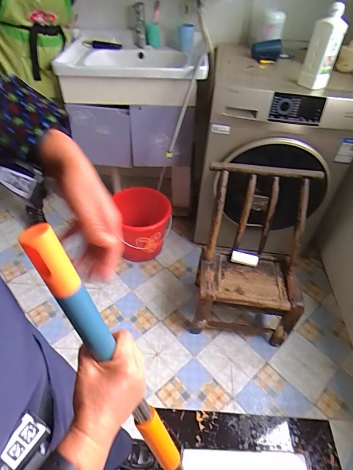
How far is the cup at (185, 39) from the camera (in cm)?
153.7
